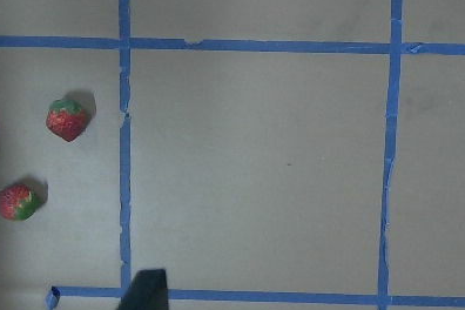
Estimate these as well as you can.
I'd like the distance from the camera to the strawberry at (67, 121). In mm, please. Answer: The camera is 468 mm from the strawberry at (67, 121).
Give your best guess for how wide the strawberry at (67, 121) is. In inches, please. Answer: It measures about 1.4 in.
